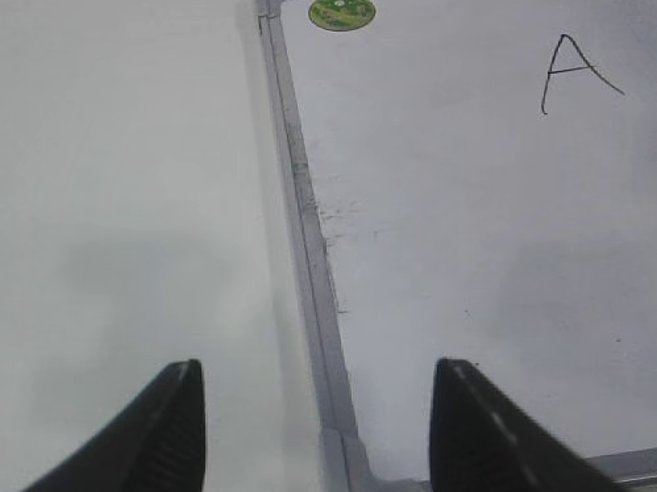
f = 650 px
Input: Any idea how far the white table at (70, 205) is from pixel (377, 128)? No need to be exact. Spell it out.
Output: Two hundred ten millimetres.
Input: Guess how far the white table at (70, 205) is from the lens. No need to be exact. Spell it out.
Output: Four hundred twelve millimetres.
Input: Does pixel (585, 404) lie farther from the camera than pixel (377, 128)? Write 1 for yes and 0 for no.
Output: 0
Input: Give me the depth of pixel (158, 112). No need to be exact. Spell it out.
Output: Four hundred sixty-five millimetres.
